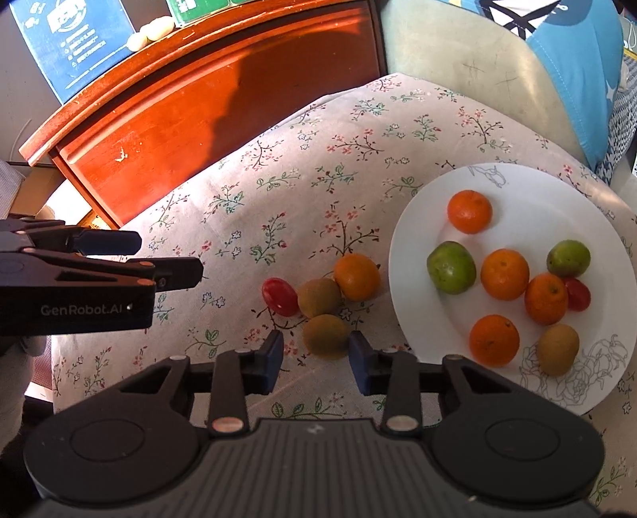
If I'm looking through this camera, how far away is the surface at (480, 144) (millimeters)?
240 mm, roughly.
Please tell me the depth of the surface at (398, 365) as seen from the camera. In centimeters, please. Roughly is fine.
It's roughly 9 cm from the lens.
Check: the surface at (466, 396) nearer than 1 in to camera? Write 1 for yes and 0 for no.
0
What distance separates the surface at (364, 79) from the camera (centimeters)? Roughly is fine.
The depth is 36 cm.
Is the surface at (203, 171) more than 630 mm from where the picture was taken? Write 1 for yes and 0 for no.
0
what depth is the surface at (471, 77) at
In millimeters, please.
I'd say 261 mm.
